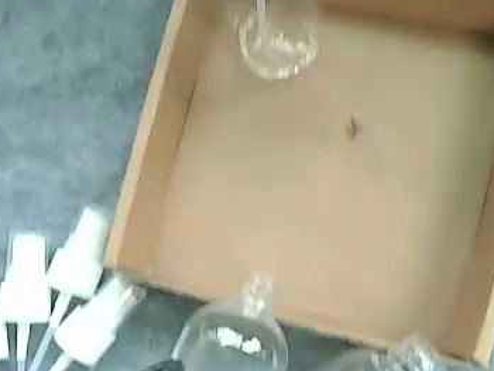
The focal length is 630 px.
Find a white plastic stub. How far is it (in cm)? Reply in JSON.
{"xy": [75, 272], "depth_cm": 27.7}
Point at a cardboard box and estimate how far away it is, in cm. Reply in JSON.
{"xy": [386, 230], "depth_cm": 27.9}
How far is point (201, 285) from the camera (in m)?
0.29
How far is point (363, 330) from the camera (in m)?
0.28
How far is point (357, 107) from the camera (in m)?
0.29
